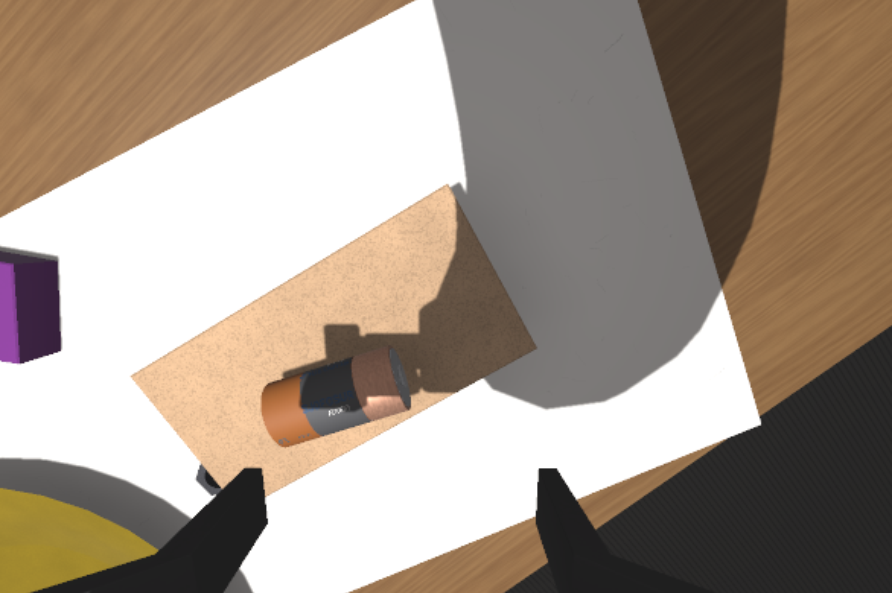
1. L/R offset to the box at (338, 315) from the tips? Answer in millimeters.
33 millimeters to the left
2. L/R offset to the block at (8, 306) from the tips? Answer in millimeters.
169 millimeters to the left
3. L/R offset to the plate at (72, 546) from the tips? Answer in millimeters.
185 millimeters to the left
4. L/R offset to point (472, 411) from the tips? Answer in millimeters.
24 millimeters to the right
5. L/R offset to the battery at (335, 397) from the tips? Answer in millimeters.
29 millimeters to the left
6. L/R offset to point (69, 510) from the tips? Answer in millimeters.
162 millimeters to the left
